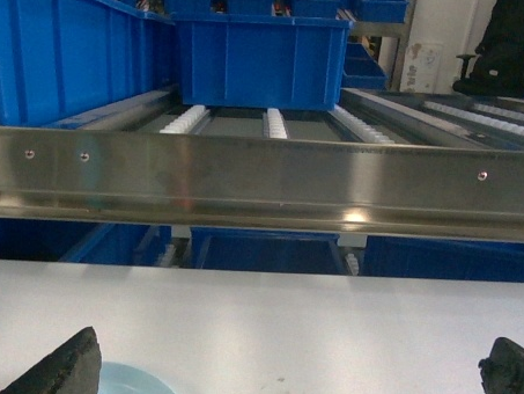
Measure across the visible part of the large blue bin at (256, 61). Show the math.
Physical size ≈ 32.3 cm
Opposite edges: (181, 58), (342, 65)
Size in pixels = sqrt((342 - 181)^2 + (65 - 58)^2) = 161 px
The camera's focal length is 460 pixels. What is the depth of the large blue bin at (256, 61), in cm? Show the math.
Depth = focal length * physical size / size in pixels = 460 * 32.3 / 161 = 92.3 cm
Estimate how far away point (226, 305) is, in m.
0.528
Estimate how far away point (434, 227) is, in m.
0.521
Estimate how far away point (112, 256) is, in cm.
90.5
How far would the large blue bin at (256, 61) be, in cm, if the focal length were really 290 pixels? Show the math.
Depth = focal length * physical size / size in pixels = 290 * 32.3 / 161 = 58.2 cm
